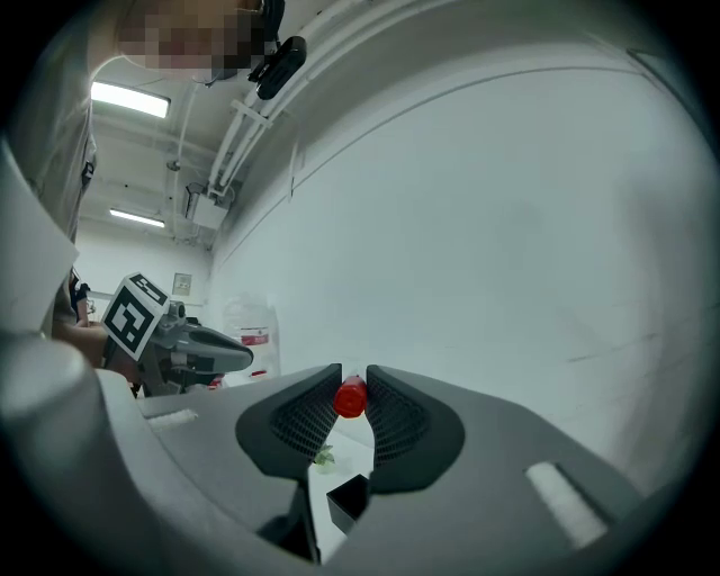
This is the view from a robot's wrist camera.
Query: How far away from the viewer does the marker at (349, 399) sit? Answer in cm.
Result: 8.7 centimetres
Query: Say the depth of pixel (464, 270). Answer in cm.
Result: 41.8 centimetres
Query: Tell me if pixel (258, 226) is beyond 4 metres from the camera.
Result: no
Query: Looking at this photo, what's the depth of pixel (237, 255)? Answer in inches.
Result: 68.7 inches
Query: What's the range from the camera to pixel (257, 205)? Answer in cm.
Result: 156.3 centimetres
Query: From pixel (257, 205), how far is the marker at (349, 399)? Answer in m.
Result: 2.053 metres
